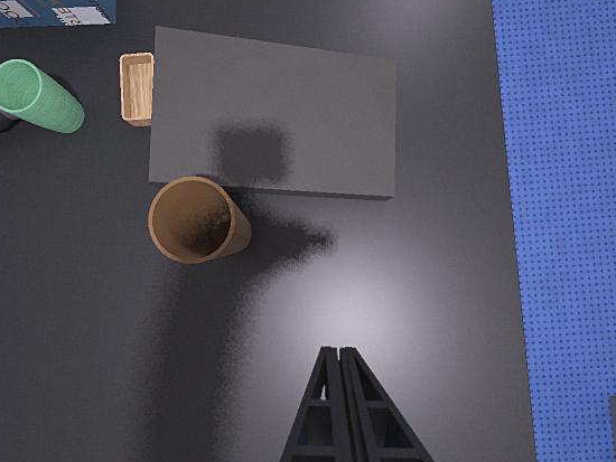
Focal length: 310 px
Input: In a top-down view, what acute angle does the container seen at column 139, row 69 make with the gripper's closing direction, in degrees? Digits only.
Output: 85
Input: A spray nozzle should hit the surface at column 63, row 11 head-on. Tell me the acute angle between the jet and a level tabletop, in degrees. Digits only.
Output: 0
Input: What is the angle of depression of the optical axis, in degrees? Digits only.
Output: 85
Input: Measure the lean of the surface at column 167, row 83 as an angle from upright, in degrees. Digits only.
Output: 78
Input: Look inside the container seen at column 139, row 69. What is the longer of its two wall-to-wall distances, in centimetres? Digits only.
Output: 6.8
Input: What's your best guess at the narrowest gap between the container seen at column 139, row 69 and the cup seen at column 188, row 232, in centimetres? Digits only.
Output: 12.2
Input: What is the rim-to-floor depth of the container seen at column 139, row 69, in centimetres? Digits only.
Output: 1.3
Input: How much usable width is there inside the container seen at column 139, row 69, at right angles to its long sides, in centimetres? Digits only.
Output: 3.2
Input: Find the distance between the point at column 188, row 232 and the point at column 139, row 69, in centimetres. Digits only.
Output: 21.1
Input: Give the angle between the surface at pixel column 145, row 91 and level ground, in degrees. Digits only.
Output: 0
